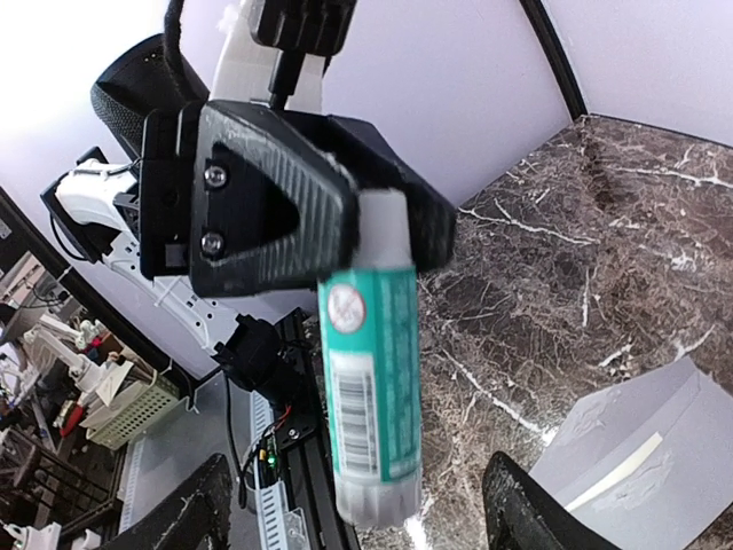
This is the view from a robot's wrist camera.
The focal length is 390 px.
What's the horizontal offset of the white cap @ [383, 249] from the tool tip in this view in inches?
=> right: 0.2 inches
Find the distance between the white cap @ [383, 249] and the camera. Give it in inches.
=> roughly 3.0 inches
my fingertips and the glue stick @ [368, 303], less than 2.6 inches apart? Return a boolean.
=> true
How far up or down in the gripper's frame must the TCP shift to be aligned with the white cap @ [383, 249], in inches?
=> up: 2.3 inches
